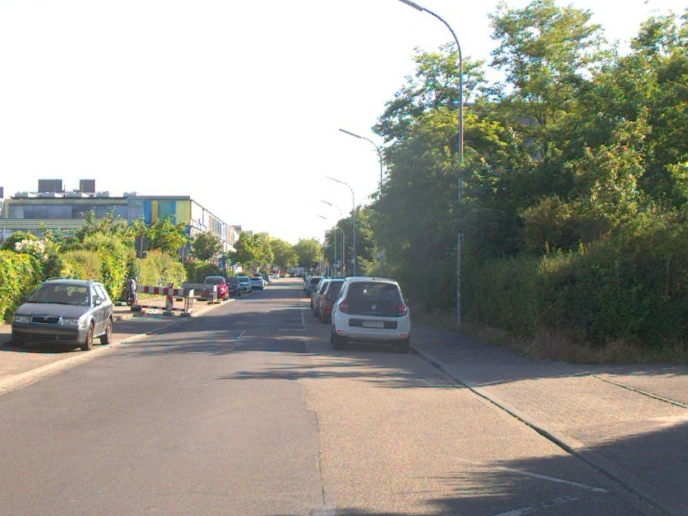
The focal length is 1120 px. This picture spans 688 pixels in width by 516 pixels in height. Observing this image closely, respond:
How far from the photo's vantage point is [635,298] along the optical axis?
66.4ft

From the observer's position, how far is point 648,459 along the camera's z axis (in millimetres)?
10141

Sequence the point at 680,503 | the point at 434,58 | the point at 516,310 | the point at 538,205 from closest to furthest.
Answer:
the point at 680,503 → the point at 516,310 → the point at 538,205 → the point at 434,58

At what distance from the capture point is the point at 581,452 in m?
10.4

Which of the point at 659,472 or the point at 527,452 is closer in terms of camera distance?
the point at 659,472

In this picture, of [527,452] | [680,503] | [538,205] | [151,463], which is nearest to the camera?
[680,503]

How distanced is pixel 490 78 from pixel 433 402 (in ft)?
109

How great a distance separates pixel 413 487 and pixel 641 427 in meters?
4.61

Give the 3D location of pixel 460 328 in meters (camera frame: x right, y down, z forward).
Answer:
(3.15, 1.81, 30.61)

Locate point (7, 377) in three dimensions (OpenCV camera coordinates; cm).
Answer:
(-516, 175, 1675)

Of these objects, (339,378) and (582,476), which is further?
(339,378)

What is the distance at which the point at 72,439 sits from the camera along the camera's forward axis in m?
10.0

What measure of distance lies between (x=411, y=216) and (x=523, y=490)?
33.4 m

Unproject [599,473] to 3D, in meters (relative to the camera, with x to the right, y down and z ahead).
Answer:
(2.11, 1.70, 9.47)

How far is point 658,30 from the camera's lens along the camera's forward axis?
45.0 meters

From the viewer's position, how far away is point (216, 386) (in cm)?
1529

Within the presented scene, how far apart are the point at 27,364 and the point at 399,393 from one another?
7548 millimetres

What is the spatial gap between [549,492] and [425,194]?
34.8 m

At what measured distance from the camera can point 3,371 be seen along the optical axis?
58.4 ft

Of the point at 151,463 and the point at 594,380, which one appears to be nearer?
the point at 151,463

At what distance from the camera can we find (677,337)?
1965 centimetres

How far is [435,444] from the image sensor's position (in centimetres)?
1056

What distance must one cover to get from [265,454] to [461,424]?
3.28 metres
